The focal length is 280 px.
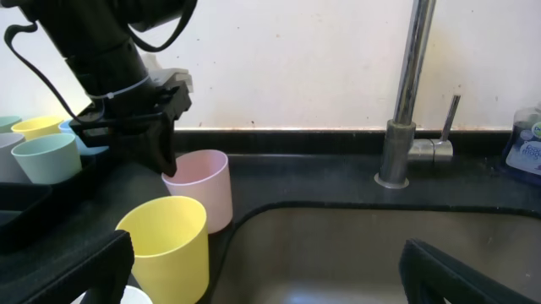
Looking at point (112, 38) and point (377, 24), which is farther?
point (377, 24)

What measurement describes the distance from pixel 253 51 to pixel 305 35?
8.6 centimetres

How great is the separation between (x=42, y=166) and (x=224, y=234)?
27.1 cm

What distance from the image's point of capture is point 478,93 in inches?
17.46

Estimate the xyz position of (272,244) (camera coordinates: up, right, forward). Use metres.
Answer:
(-0.103, 0.004, 0.317)

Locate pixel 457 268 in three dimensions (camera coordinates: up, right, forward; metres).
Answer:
(-0.031, 0.051, 0.074)

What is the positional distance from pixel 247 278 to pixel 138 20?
0.840 ft

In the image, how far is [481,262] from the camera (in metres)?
0.285

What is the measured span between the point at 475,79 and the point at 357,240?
335 millimetres

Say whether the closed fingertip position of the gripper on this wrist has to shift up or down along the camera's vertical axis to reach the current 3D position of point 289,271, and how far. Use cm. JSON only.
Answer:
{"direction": "down", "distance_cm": 9.0}

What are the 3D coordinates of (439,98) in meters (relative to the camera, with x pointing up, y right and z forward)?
(0.093, 0.282, 0.453)

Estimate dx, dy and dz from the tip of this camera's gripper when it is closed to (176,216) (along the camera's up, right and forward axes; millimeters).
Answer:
(-28, -88, 163)

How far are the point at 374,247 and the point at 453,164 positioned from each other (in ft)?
0.796

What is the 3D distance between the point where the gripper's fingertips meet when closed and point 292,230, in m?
0.246

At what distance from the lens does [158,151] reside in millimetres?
263

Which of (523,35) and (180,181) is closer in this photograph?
(180,181)

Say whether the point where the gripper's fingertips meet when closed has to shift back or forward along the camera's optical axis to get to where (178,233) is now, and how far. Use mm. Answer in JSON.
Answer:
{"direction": "forward", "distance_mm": 166}

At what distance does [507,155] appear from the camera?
416mm

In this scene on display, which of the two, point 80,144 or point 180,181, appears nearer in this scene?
point 180,181

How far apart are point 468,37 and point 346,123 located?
8.52 inches

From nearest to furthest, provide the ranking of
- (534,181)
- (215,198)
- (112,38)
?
1. (112,38)
2. (215,198)
3. (534,181)

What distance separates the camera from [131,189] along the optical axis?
0.432 metres

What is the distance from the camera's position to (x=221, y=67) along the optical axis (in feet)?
1.515

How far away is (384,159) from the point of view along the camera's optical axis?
39.4 cm

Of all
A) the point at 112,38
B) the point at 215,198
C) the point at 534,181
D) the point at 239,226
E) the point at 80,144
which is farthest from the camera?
the point at 80,144

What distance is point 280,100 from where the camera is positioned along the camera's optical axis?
18.79 inches

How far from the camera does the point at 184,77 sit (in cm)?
33.7
